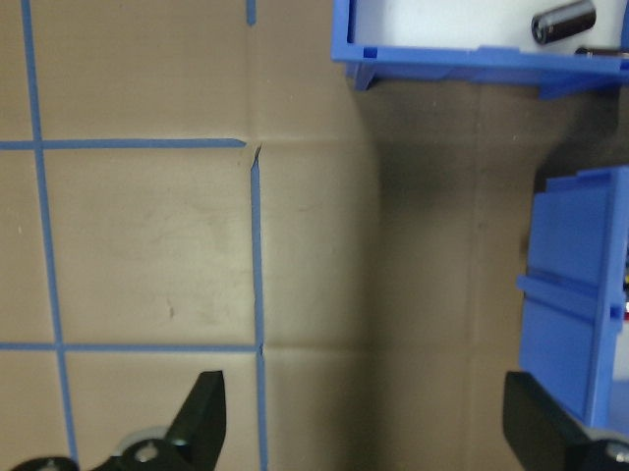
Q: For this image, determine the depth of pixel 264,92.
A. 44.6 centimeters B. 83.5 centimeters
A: A.
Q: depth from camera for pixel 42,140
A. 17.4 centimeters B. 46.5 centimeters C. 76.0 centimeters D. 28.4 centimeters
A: B.
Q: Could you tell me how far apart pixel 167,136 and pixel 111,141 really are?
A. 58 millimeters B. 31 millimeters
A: A.
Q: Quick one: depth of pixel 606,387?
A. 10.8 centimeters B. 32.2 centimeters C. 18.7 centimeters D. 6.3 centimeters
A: B.
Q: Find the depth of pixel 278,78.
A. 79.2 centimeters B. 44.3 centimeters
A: B.
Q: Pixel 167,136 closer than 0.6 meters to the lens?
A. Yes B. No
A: A.
